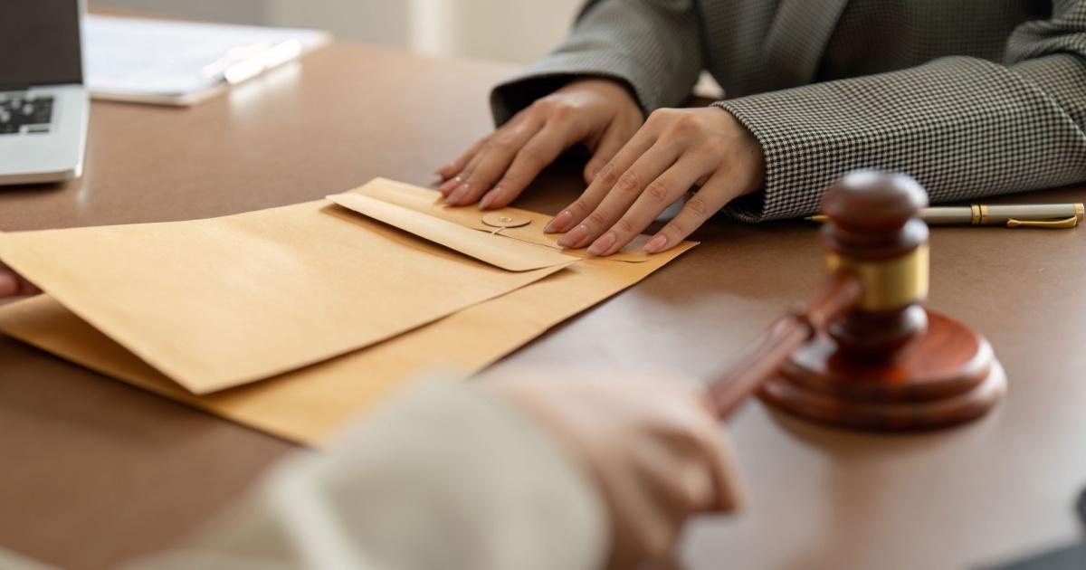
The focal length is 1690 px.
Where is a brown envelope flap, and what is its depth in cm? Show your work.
Location: (476, 217)
Opposite edges: (347, 191), (647, 259)
Size in pixels = √((647 − 347)² + (259 − 191)²) = 308 px
Physical size ≈ 19.0 cm
Distance = focal length × physical size / size in pixels = 1690 × 19.0 / 308 = 104.3 cm
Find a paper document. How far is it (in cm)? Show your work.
Location: (183, 56)
Opposite edges: (87, 63), (328, 39)
Size in pixels = √((328 − 87)² + (63 − 39)²) = 242 px
Physical size ≈ 20.3 cm
Distance = focal length × physical size / size in pixels = 1690 × 20.3 / 242 = 141.8 cm
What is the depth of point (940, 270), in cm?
93.6
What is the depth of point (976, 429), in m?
0.784
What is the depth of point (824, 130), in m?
0.999
